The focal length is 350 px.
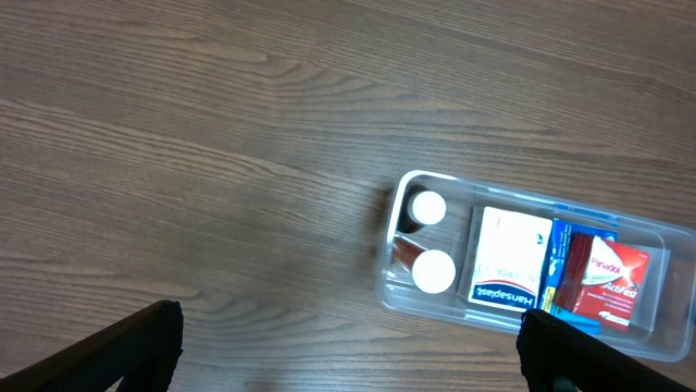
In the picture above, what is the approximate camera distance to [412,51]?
433 millimetres

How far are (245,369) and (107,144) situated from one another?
0.30 m

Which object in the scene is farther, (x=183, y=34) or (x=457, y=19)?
(x=457, y=19)

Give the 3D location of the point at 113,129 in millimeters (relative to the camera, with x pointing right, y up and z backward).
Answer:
(-266, 76, -395)

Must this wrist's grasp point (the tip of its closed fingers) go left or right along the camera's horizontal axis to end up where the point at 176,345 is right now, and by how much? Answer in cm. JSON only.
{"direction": "left", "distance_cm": 4.5}

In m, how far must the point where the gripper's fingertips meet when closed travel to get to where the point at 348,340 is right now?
0.34

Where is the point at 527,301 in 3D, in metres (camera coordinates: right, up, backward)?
(0.197, -0.115, -0.388)

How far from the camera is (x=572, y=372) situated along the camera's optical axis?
74 millimetres

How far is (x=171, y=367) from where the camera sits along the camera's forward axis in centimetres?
9.2

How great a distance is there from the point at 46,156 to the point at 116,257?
13.6cm

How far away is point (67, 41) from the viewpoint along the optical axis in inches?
15.50

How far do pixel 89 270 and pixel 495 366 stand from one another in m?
0.48

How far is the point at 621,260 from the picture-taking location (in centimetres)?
37.6

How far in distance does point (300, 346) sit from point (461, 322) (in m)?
0.19

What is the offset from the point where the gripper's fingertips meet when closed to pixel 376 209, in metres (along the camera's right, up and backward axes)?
(0.033, 0.019, -0.325)

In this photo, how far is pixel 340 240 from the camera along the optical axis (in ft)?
1.36

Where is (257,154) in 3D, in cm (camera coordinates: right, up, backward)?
(-10.7, 4.9, -40.9)

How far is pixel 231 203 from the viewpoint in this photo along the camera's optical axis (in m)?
0.40

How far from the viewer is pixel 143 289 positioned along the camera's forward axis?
391mm

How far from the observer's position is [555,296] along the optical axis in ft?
1.27

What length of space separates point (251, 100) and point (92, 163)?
0.19m

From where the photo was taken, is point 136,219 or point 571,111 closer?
point 136,219

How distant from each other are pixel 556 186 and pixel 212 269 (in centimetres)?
43.0

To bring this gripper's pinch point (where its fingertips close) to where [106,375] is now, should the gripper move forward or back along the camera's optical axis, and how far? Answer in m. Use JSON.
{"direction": "back", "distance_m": 0.029}

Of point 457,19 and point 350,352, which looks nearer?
point 350,352
